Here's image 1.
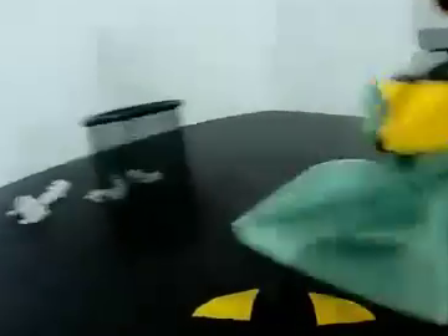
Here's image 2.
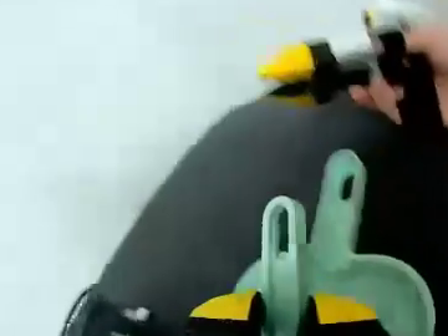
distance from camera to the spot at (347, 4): 38.7cm
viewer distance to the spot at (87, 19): 56.8cm
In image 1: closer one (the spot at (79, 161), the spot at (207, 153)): The spot at (207, 153)
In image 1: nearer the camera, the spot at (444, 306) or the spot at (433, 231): The spot at (444, 306)
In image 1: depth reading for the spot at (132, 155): 19.6cm
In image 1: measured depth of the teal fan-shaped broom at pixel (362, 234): 15.3cm
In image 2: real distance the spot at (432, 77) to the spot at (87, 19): 76.8cm
